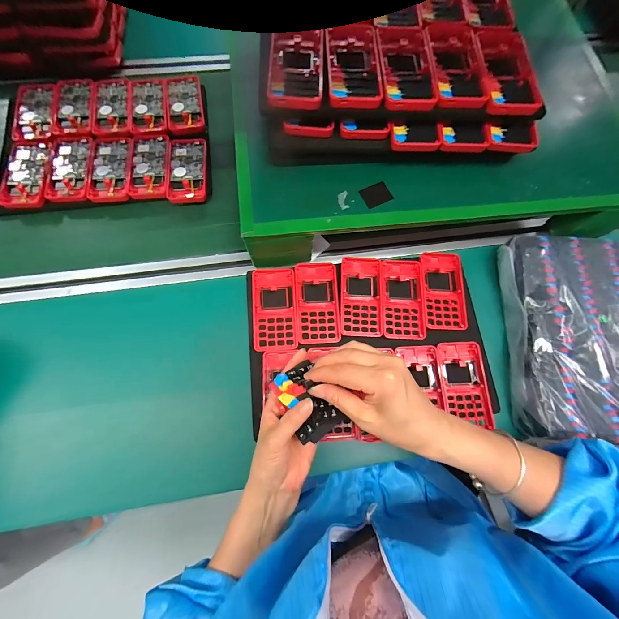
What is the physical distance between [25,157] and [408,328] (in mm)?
707

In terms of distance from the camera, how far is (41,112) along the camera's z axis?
0.53 m

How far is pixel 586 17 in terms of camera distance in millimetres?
711

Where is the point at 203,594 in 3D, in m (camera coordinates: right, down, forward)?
(-0.107, 0.288, 0.295)

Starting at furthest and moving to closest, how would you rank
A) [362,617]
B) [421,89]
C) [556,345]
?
[556,345]
[421,89]
[362,617]

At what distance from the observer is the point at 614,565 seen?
24.6 cm

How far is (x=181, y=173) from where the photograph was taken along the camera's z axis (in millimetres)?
501

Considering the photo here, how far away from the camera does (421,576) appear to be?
0.747 feet

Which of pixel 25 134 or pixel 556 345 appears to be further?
pixel 25 134

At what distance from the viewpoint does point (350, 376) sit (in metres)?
0.27

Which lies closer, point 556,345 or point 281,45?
point 281,45

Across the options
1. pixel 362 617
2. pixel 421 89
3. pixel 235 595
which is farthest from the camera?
pixel 421 89

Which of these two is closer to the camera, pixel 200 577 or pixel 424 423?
pixel 424 423

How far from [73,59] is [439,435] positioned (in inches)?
33.95

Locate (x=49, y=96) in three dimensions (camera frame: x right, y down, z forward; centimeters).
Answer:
(-48.2, -39.6, 54.2)

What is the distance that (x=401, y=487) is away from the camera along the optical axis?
0.42 m

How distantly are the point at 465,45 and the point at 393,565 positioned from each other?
1.913 feet

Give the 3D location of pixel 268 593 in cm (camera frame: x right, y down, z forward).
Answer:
(-3.6, 24.4, 25.1)

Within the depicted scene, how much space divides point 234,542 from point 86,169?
0.60 metres

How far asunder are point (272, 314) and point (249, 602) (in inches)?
11.89

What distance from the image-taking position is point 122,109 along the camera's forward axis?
1.770 ft

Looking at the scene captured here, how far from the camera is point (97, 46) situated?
0.55 m

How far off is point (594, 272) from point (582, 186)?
0.13 metres
